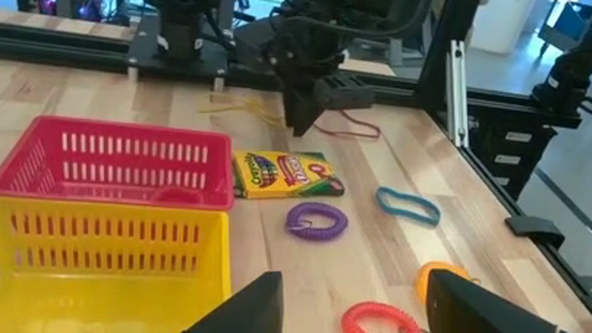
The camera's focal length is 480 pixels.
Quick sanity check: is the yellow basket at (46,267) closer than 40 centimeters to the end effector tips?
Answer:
yes
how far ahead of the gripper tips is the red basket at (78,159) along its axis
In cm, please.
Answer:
Estimated 28.7 centimeters.
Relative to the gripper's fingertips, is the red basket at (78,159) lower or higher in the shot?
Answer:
In the shot, the red basket at (78,159) appears higher than the gripper's fingertips.
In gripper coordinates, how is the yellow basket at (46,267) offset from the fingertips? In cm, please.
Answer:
The gripper should go 19.3 centimeters left, 9.0 centimeters down and 18.6 centimeters forward.
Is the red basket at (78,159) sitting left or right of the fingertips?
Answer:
Left, as far as I can tell.
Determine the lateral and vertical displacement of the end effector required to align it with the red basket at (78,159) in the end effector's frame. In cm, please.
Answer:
Aligning the claw with the red basket at (78,159) in gripper coordinates takes 21.1 centimeters left and 4.0 centimeters down.
